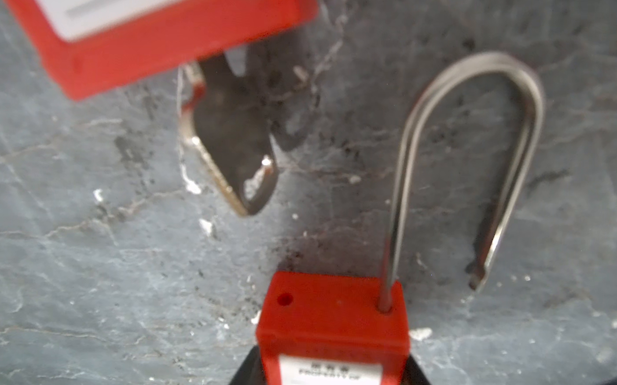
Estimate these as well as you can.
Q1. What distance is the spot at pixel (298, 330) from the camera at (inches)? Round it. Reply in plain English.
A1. In this image, the depth of the spot at pixel (298, 330) is roughly 3 inches.

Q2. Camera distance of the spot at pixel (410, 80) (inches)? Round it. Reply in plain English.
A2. The camera depth at the spot at pixel (410, 80) is 2 inches.

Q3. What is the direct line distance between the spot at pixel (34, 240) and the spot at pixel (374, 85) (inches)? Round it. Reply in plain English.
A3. The spot at pixel (34, 240) and the spot at pixel (374, 85) sit about 4 inches from each other.

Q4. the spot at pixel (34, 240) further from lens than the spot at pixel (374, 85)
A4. Yes

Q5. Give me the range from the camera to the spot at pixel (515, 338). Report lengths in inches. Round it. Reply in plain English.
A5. The range from the camera to the spot at pixel (515, 338) is 4 inches.

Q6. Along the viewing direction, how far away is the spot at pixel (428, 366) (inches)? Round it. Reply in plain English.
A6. Along the camera's viewing axis, the spot at pixel (428, 366) is 4 inches out.

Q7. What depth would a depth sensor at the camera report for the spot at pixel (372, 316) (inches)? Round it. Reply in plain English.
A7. The distance between the camera and the spot at pixel (372, 316) comes out to 3 inches.

